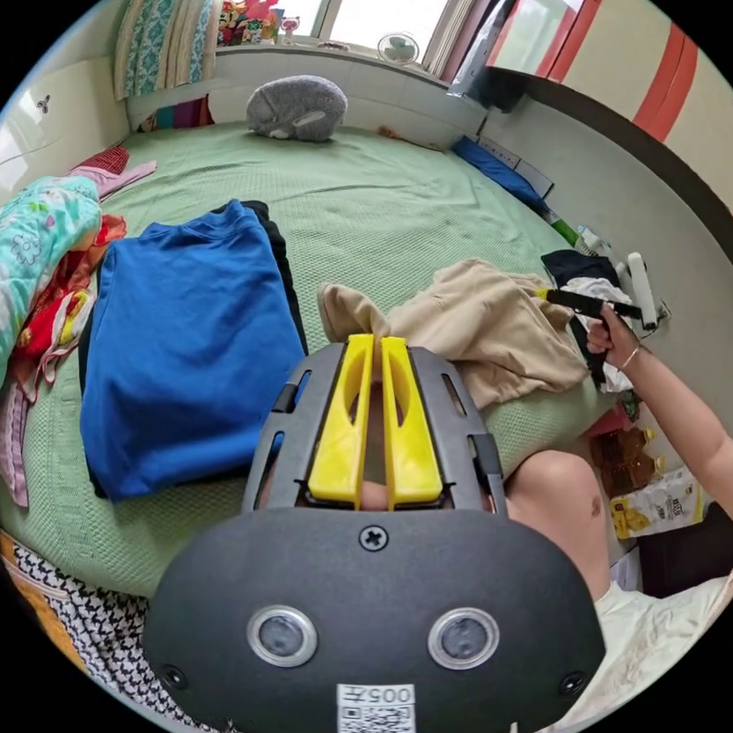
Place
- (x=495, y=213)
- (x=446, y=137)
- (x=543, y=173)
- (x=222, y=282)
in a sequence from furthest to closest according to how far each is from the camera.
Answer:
(x=446, y=137)
(x=543, y=173)
(x=495, y=213)
(x=222, y=282)

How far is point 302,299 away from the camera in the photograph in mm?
347

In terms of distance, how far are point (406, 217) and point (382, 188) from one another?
0.178 m

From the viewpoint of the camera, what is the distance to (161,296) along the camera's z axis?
0.663 ft

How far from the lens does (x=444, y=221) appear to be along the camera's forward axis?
0.572 m

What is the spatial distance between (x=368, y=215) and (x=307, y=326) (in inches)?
13.67

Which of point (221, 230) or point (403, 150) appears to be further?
point (403, 150)

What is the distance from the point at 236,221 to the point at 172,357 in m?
0.196

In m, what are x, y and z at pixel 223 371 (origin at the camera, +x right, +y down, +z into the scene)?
(-0.135, 0.006, 0.210)

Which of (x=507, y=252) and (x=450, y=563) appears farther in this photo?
(x=507, y=252)

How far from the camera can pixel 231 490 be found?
0.226m

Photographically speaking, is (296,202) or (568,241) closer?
(296,202)

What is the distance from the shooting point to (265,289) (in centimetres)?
25.4

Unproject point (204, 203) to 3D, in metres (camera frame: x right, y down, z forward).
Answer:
(-0.369, -0.355, 0.407)

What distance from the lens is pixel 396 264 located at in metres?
0.439

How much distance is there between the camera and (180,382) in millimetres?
184

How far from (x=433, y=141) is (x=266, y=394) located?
1804mm

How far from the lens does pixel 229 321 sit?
0.227 meters

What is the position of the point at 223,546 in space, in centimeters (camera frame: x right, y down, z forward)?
(-3.5, 4.4, 4.5)

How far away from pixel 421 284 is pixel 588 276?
53.2 centimetres

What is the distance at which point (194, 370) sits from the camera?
0.196m

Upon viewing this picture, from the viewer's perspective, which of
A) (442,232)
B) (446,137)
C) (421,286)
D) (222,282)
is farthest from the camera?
(446,137)

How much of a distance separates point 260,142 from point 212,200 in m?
0.558
